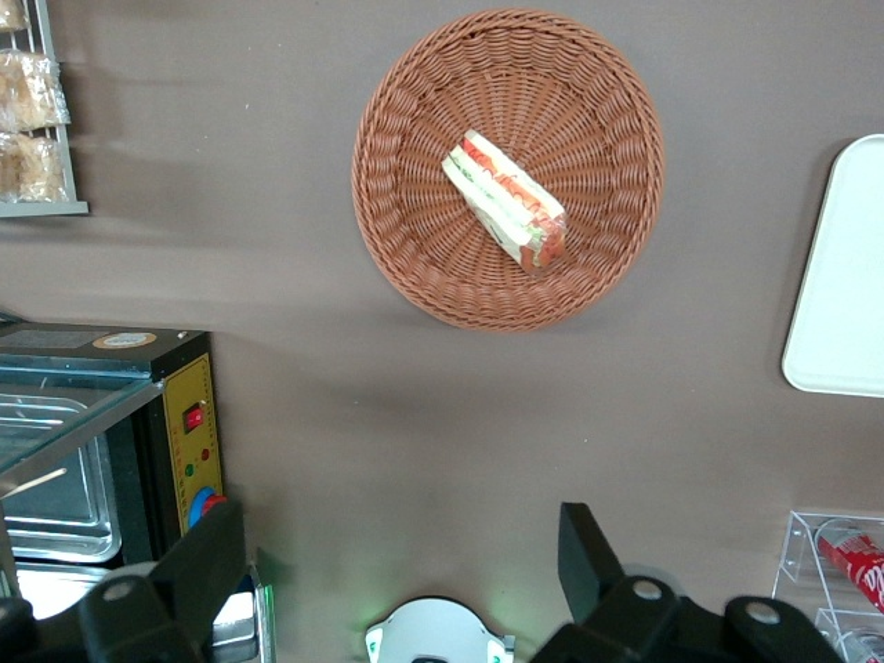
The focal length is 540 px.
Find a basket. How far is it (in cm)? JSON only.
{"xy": [416, 207], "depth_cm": 56.3}
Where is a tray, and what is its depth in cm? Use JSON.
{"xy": [843, 276], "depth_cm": 55.5}
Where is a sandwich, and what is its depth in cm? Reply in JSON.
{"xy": [504, 200], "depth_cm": 46.7}
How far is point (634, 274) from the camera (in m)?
0.573
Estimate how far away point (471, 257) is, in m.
0.572
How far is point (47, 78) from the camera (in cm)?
53.9
